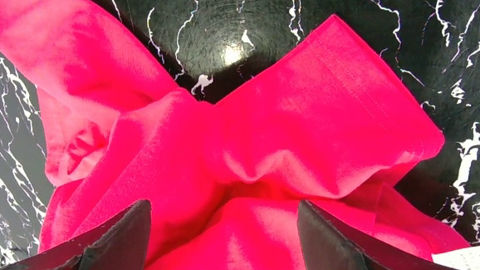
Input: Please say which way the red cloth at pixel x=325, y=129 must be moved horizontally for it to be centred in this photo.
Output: Left.
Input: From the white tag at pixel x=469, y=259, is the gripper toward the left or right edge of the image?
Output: Left.
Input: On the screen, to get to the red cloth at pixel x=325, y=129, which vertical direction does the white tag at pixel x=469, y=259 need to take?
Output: Up.
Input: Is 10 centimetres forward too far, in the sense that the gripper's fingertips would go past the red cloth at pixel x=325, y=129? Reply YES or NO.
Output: YES.
